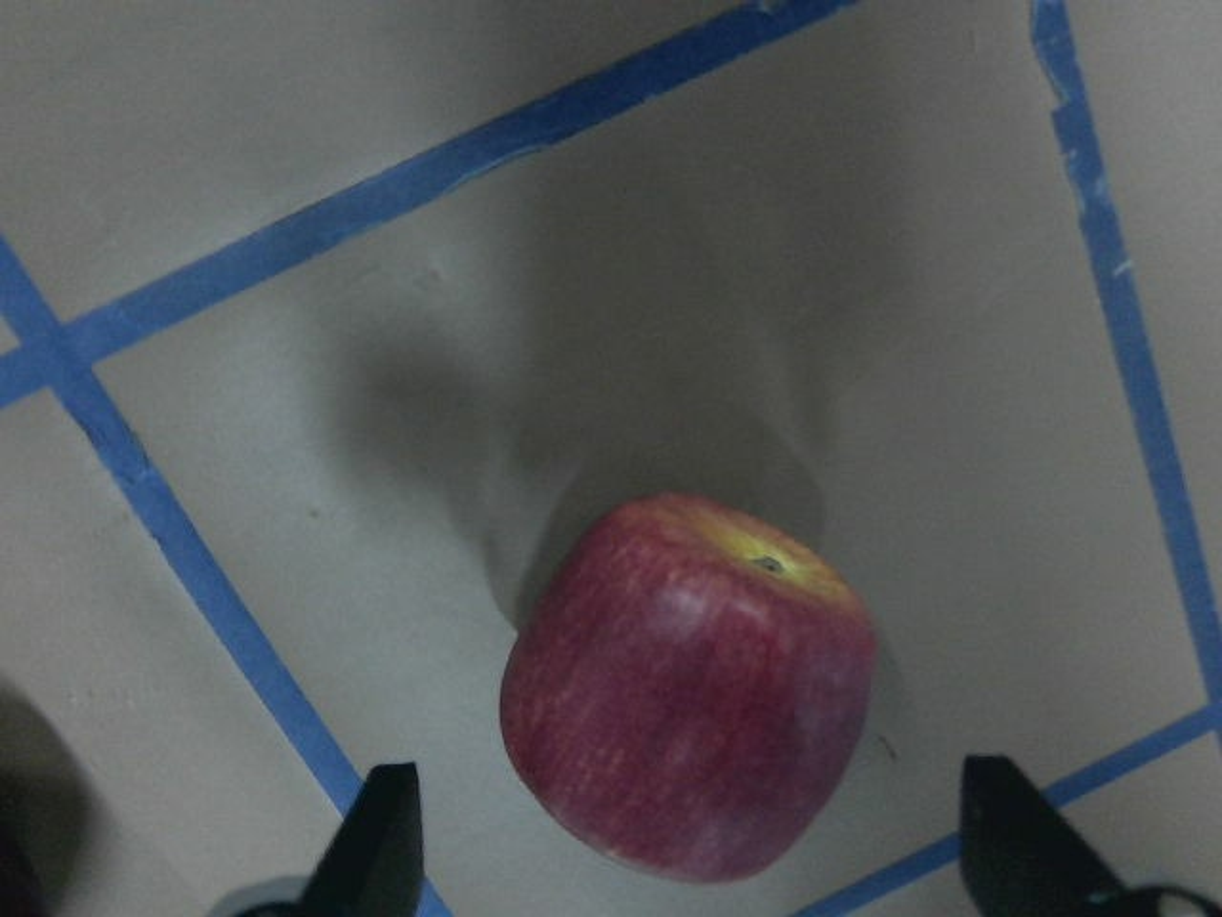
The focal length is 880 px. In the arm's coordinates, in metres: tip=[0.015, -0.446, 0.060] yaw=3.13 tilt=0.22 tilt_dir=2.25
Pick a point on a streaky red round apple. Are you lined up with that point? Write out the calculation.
Streaky red round apple: pixel (684, 688)
Spot straight below the gripper: (671, 740)
Offset right in the picture ~ 0.003 m
Offset up in the picture ~ 0.010 m
Picture right, in the arm's axes = (cos(yaw), sin(yaw)) = (cos(3.13), sin(3.13)) = (-1.000, 0.012)
Picture up, in the arm's axes = (-sin(yaw), cos(yaw)) = (-0.012, -1.000)
Move = offset right * picture right + offset up * picture up = 0.003 * (-1.000, 0.012) + 0.010 * (-0.012, -1.000) = (-0.003, -0.010) m
New position = tip + move = (0.015, -0.446) + (-0.003, -0.010) = (0.012, -0.456) m
Distance to move = sqrt((-0.003)**2 + (-0.010)**2) = 0.010 m
Lined up (within 0.02 m)? 0.010 < 0.02, so yes
